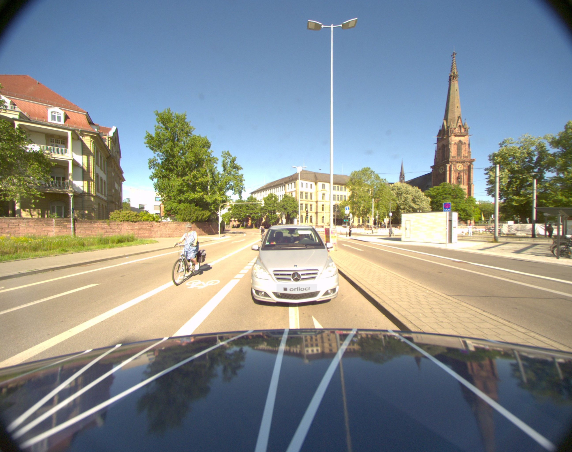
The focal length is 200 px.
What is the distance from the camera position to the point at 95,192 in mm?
30396

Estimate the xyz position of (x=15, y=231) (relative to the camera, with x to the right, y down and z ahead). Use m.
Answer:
(-24.14, 0.32, 17.83)

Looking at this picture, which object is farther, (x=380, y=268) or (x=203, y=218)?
(x=203, y=218)

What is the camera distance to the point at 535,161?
41489 millimetres

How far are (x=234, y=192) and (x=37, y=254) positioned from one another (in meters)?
26.7

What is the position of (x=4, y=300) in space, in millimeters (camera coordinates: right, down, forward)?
(-7166, 1820, 5100)

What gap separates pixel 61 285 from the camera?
20.6 feet

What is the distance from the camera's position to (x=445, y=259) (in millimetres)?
10397

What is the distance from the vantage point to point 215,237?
100 ft

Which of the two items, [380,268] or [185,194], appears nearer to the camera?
[380,268]

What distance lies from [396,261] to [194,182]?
101 feet

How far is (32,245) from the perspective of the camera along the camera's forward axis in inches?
453

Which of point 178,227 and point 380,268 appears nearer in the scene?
point 380,268

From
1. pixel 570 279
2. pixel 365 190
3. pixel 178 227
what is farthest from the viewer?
pixel 365 190

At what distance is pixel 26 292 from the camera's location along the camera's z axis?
572 centimetres

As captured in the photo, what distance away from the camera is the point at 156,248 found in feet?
50.3

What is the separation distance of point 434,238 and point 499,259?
26.5 ft

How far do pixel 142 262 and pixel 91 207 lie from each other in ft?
97.4

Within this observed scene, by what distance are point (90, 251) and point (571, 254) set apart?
26.4m

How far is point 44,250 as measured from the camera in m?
11.5

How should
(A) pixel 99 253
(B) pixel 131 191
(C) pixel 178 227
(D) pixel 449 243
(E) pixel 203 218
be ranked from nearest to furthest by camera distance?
(A) pixel 99 253, (D) pixel 449 243, (C) pixel 178 227, (E) pixel 203 218, (B) pixel 131 191

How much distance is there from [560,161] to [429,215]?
3980cm

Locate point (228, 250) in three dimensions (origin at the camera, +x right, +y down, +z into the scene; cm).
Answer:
(-434, 163, 1477)
